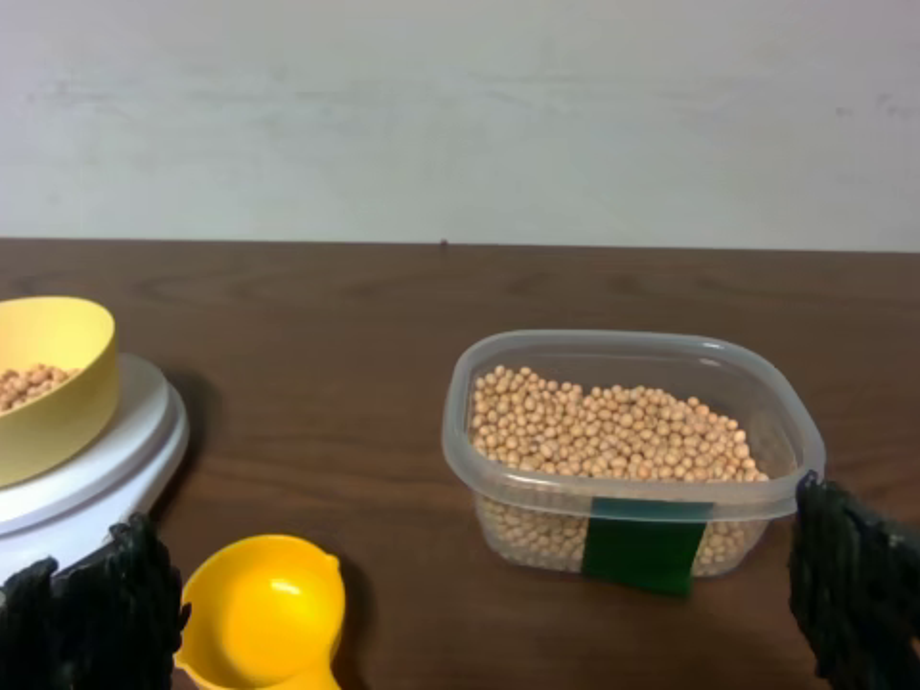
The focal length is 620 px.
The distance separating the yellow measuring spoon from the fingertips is 8 inches.
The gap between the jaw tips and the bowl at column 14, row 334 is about 14 inches.
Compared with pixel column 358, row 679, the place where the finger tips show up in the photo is higher.
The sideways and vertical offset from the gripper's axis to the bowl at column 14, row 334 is 10 inches to the left and 3 inches down.
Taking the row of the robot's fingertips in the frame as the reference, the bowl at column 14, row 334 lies above it.
